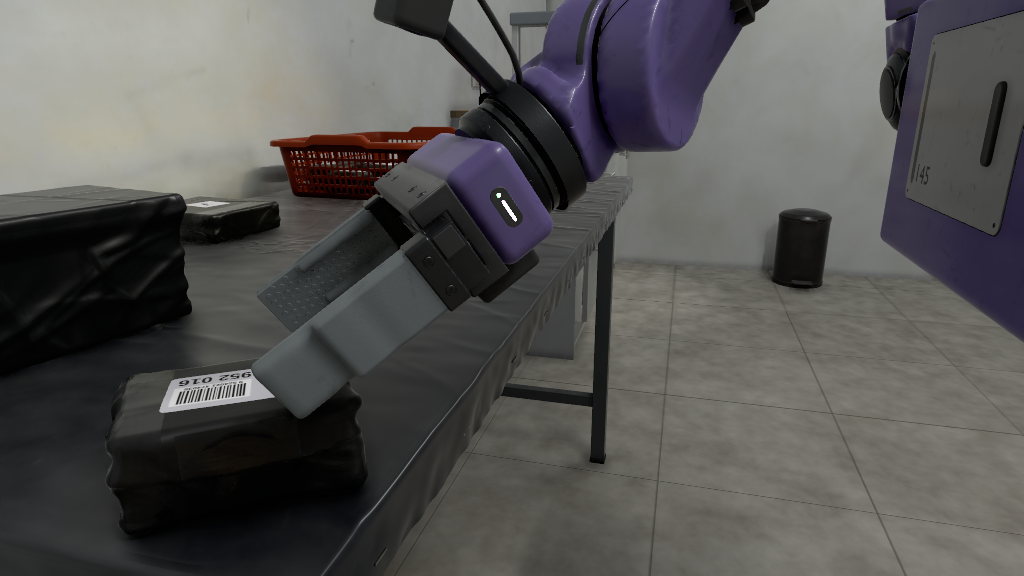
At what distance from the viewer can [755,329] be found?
2601 millimetres

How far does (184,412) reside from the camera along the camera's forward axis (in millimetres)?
264

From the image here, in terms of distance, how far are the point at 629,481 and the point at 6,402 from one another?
140.2cm

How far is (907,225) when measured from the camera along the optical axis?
0.59 m

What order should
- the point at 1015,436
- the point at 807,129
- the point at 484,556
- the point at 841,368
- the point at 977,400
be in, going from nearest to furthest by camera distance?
the point at 484,556
the point at 1015,436
the point at 977,400
the point at 841,368
the point at 807,129

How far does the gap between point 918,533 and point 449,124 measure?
177.6 centimetres

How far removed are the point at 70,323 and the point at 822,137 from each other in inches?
138.13

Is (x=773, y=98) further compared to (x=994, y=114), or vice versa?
(x=773, y=98)

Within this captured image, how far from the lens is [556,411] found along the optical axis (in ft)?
6.30

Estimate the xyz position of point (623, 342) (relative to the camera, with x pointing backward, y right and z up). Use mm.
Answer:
(-2468, 445, -218)

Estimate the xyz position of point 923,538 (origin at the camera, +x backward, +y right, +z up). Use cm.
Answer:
(-135.6, 90.3, -55.0)

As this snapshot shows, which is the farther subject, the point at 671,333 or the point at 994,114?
the point at 671,333

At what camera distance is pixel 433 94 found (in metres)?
2.02

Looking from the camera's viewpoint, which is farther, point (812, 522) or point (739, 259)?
point (739, 259)

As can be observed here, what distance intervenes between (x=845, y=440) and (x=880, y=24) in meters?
2.32

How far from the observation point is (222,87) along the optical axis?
1108 millimetres

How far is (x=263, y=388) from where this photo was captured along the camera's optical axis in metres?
0.29

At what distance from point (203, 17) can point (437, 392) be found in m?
0.98

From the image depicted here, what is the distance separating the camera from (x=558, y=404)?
1965 millimetres

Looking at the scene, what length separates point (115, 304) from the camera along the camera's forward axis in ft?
1.53

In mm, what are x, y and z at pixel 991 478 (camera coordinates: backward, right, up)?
(-1570, 1218, -484)

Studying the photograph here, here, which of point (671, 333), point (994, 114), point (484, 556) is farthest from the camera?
point (671, 333)

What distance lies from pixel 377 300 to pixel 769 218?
3.54 m
